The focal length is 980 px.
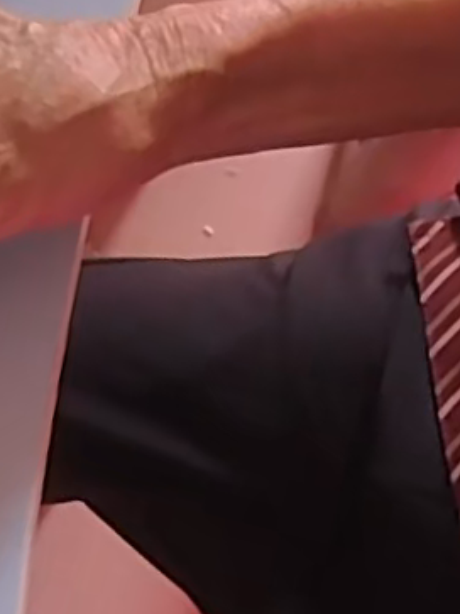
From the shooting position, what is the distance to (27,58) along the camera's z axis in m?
0.219

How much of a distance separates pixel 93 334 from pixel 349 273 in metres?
0.117

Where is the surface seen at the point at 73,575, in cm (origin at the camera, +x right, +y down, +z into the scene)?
(-14.8, 25.4, 92.5)

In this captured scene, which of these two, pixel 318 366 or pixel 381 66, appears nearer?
pixel 381 66

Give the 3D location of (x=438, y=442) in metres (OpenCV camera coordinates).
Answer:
(0.082, 0.053, 0.392)

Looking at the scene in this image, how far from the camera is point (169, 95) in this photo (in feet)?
0.769

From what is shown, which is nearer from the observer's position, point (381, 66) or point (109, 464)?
point (381, 66)

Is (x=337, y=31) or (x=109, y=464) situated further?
(x=109, y=464)

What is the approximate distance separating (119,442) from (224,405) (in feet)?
0.156

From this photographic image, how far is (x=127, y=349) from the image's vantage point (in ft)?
1.343

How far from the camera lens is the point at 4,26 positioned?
0.729 ft

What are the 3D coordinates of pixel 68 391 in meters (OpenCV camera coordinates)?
(-0.068, 0.035, 0.409)

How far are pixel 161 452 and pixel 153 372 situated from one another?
0.112 feet

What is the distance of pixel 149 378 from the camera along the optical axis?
41.0cm

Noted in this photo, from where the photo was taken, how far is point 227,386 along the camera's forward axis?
41.0cm

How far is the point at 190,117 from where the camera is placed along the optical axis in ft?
0.800

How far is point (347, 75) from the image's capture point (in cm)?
26.5

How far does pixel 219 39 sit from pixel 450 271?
0.673 feet

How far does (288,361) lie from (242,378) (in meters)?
0.020

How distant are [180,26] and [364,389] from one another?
205mm

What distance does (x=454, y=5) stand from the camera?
0.867ft
